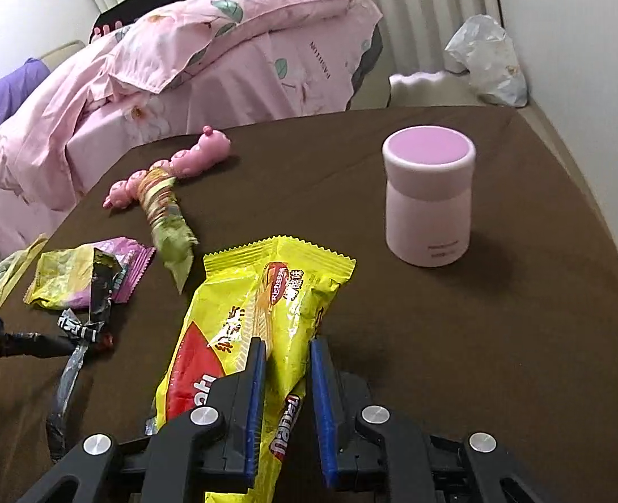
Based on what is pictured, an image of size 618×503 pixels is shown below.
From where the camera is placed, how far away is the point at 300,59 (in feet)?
1.95

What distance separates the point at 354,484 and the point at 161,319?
0.18m

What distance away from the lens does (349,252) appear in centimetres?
21.8

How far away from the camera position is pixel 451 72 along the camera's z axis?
1.79 meters

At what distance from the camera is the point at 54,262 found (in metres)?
0.25

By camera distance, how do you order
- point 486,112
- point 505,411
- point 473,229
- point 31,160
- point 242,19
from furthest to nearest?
point 31,160 → point 242,19 → point 486,112 → point 473,229 → point 505,411

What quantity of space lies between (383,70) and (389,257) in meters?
1.74

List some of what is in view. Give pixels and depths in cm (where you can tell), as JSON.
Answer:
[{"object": "yellow snack wrapper", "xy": [250, 330]}, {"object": "pink cup", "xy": [429, 197], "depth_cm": 16.7}, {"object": "brown table", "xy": [513, 362], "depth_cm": 14.1}]

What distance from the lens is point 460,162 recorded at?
0.506 feet

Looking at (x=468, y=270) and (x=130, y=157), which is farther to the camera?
(x=130, y=157)

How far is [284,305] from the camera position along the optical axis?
0.13 m

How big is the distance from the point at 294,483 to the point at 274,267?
0.302 ft

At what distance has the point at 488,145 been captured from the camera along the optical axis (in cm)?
28.1

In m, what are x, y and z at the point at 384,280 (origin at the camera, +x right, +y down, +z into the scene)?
(0.043, 0.016, 0.196)

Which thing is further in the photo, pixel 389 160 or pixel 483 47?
pixel 483 47

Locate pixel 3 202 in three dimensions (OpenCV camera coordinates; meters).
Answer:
(-1.010, -0.175, 0.828)

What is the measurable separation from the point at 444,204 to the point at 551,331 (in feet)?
0.29

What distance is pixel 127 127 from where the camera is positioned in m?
0.49
